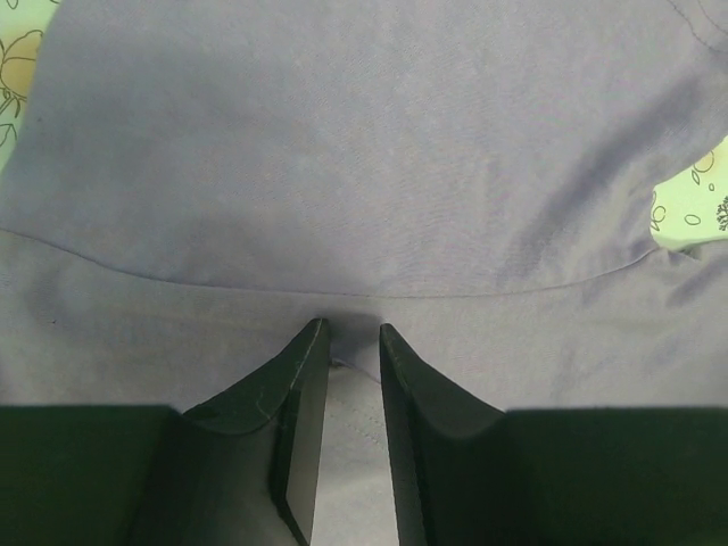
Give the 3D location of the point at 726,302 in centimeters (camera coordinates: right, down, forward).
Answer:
(15.7, 1.0, 18.7)

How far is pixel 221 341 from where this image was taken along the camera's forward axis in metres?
0.15

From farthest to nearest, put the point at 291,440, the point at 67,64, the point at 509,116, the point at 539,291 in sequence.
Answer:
1. the point at 539,291
2. the point at 509,116
3. the point at 67,64
4. the point at 291,440

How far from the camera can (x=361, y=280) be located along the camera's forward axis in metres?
0.15

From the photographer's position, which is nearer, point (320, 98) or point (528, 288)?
point (320, 98)

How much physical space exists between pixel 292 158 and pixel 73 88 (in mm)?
61

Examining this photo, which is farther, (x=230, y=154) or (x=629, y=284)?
(x=629, y=284)

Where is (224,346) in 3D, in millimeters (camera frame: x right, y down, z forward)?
(-43, 23, 147)

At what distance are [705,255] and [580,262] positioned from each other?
5.8cm

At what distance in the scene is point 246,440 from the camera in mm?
50

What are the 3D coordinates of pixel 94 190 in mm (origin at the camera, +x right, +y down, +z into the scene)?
(-74, -25, 126)

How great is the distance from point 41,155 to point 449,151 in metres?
0.12

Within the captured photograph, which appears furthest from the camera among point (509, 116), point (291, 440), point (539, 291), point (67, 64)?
point (539, 291)

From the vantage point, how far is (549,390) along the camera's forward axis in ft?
0.59

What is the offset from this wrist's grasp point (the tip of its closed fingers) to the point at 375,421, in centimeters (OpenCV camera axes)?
(0.9, 3.6, 1.7)

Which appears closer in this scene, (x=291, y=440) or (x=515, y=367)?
(x=291, y=440)

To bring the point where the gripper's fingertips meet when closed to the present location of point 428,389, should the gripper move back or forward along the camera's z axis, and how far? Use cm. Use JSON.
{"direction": "back", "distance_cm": 6.2}

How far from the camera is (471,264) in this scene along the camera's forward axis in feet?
0.52

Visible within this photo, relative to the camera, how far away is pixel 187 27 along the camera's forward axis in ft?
0.39

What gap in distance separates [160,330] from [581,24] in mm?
166

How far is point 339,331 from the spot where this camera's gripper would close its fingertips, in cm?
0.6

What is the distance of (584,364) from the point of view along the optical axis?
18.0cm

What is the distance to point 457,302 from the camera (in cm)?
16.0

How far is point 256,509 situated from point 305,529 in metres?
0.05

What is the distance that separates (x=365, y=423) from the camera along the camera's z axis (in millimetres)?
166

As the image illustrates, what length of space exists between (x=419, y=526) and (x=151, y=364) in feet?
0.35

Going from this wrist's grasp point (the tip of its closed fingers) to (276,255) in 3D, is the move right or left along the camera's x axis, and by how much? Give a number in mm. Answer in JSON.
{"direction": "left", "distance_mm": 24}
